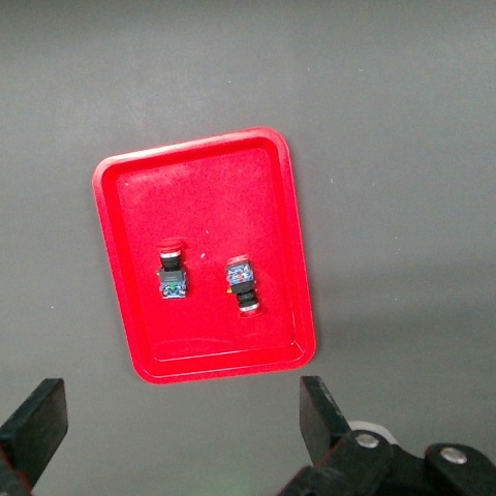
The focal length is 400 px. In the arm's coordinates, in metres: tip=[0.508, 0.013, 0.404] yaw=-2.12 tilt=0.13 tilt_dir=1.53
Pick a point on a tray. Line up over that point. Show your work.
Tray: pixel (217, 357)
Going straight down, the gripper lands at: (236, 252)
Gap right in the image: about -0.028 m
Gap up in the image: about -0.159 m
Image right, in the arm's axes = (cos(yaw), sin(yaw)) = (cos(-2.12), sin(-2.12)) = (-0.522, -0.853)
Image up, in the arm's axes = (-sin(yaw), cos(yaw)) = (0.853, -0.522)
Move = gap right * image right + gap up * image up = -0.028 * (-0.522, -0.853) + (-0.159) * (0.853, -0.522) = (-0.121, 0.107) m
Goal = tip + move = (0.508, 0.013) + (-0.121, 0.107) = (0.387, 0.120) m
Distance to move = sqrt((-0.121)^2 + 0.107^2) = 0.162 m
Already lined up (within 0.02 m)? 0.162 >= 0.02, so no
